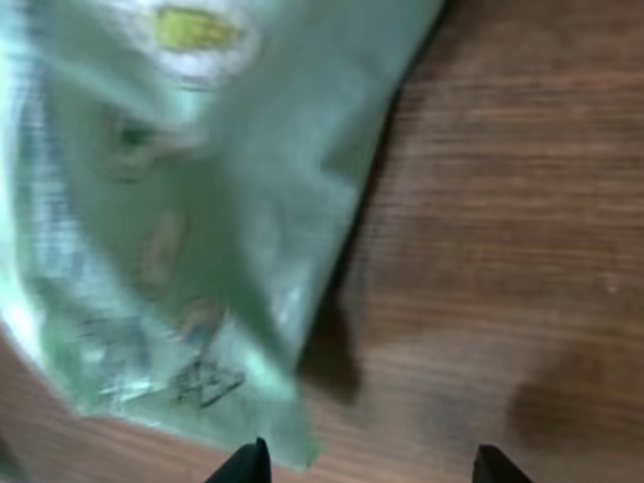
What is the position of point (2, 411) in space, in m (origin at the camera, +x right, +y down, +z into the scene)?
(-0.120, 0.064, 0.219)

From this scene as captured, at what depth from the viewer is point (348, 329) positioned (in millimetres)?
102

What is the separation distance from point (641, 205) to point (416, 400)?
0.181 feet

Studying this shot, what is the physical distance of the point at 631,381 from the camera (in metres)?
0.08

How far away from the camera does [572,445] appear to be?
9.0 centimetres

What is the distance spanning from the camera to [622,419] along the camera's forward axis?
0.269 feet

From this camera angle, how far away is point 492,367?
90 millimetres

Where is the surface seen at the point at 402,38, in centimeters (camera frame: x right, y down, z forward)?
(1.0, -2.5, 7.0)

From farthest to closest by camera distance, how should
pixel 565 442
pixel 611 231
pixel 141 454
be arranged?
1. pixel 141 454
2. pixel 565 442
3. pixel 611 231

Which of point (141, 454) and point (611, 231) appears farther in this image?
point (141, 454)

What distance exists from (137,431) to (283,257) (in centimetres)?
10.8

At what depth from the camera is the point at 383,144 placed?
0.08 metres

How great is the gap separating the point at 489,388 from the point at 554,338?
1.7cm

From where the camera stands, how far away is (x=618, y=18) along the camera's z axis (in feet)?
0.19

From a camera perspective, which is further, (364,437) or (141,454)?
(141,454)

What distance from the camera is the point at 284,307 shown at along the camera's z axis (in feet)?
0.32

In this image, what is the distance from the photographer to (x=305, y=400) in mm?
120

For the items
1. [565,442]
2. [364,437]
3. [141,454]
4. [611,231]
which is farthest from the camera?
[141,454]

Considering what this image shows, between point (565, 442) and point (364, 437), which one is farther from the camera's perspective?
point (364, 437)

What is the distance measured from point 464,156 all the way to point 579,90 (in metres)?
0.02

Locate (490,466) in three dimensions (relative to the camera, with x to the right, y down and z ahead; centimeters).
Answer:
(2.5, 3.3, 7.9)

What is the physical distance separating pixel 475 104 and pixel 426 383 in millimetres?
52

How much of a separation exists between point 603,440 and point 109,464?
16.7 cm
